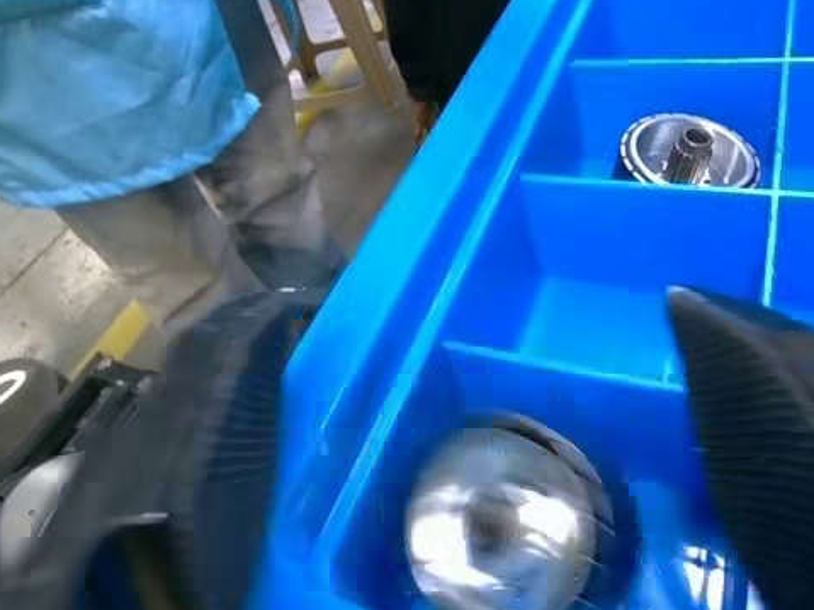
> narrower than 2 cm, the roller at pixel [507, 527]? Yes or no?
No
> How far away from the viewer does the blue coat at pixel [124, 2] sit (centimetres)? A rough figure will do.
58 cm
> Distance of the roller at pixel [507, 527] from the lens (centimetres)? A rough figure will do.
10 cm
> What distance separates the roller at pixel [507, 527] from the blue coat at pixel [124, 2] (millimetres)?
603 mm
